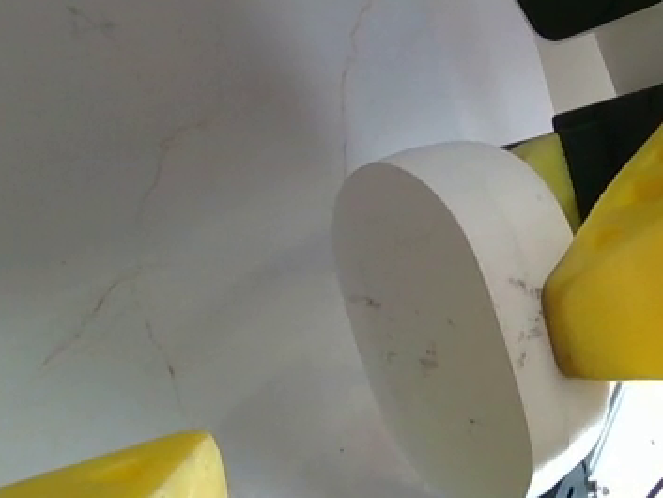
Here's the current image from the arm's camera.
(1) Robot: what's my move to the white case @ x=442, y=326 in my own frame, on all axes?
Solution: left by 0.2 centimetres, then up by 0.7 centimetres, then forward by 2.1 centimetres
